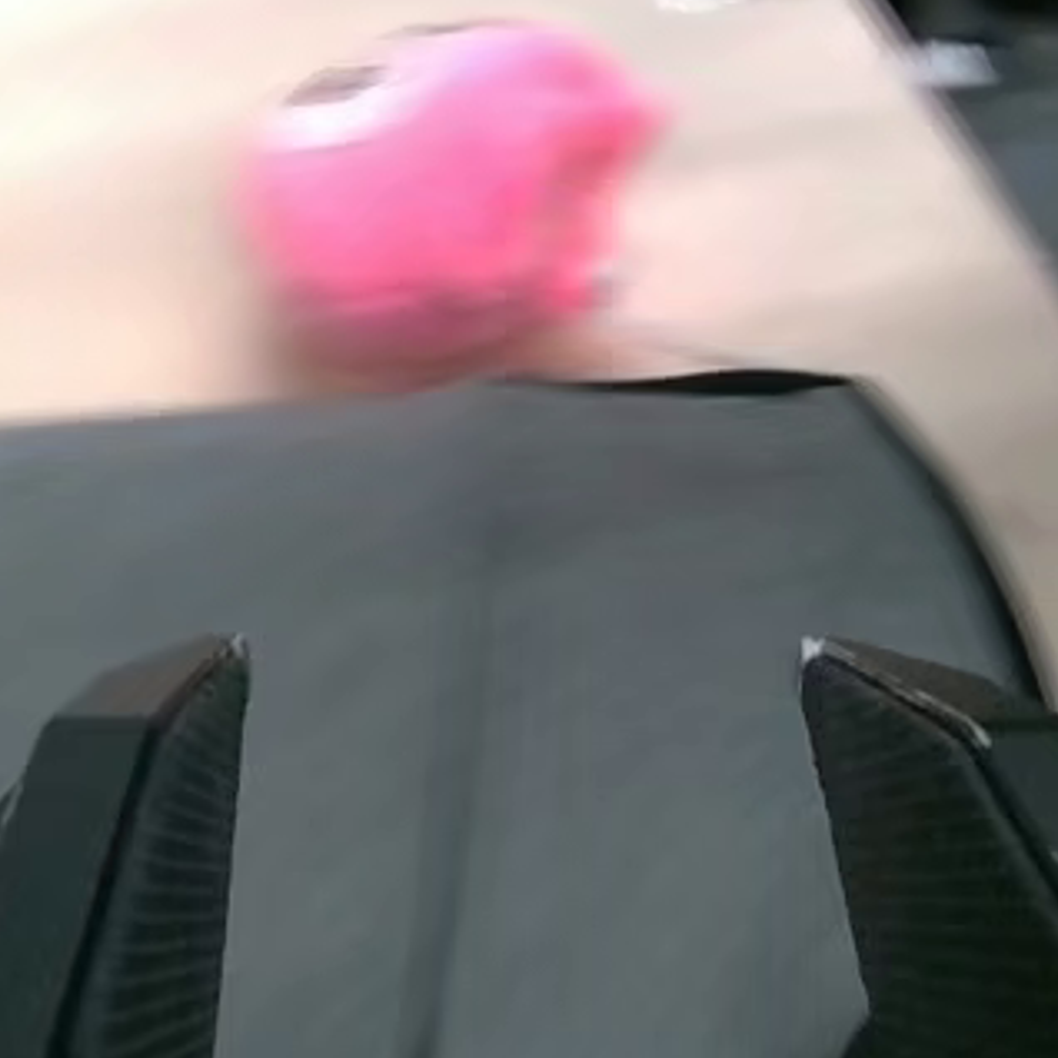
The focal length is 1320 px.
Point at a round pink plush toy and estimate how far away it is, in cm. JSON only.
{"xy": [434, 187], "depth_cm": 25.4}
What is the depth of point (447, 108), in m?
0.257
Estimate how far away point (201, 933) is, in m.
0.082
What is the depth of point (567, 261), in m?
0.265
